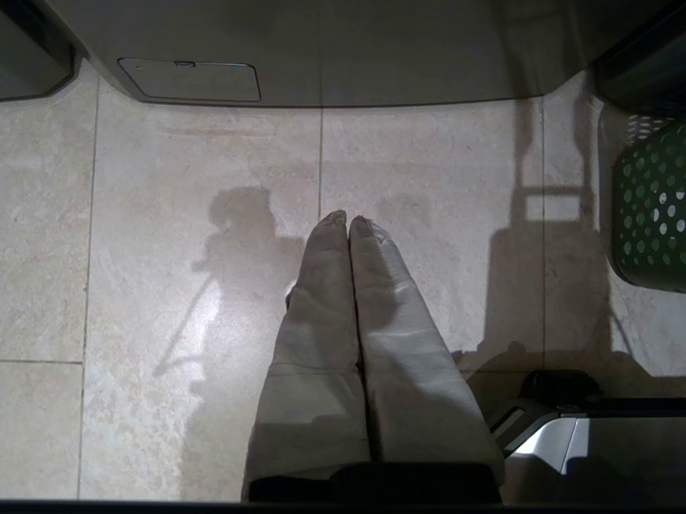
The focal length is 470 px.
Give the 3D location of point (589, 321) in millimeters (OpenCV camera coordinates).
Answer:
(354, 93, 707)

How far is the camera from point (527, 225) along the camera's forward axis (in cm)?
71.0

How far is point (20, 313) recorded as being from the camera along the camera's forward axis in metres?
0.639

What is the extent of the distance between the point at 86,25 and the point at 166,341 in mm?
409

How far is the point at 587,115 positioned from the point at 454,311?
1.166 ft

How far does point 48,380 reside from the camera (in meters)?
0.641

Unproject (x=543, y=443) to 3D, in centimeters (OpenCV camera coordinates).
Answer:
(18.3, 17.2, 44.4)

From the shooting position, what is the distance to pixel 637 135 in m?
0.733

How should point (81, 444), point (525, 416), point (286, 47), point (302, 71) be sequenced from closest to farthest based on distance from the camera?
point (525, 416) → point (286, 47) → point (302, 71) → point (81, 444)

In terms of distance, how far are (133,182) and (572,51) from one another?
0.593 m

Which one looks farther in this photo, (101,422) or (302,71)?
(101,422)

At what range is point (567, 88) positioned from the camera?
0.730 meters

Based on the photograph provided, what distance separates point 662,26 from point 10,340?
941 millimetres

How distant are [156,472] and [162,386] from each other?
0.124 m

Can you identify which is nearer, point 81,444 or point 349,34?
point 349,34

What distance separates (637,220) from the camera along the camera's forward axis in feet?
2.138

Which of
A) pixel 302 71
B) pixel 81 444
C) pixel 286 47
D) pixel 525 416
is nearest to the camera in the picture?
pixel 525 416

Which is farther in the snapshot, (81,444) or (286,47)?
(81,444)

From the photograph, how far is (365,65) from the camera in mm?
555

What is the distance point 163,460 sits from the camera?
64.9 centimetres

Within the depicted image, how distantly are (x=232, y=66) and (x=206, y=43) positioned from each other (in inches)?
2.15

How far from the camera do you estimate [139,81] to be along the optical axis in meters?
0.584

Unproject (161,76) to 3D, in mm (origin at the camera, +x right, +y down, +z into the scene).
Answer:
(-227, -226, 568)
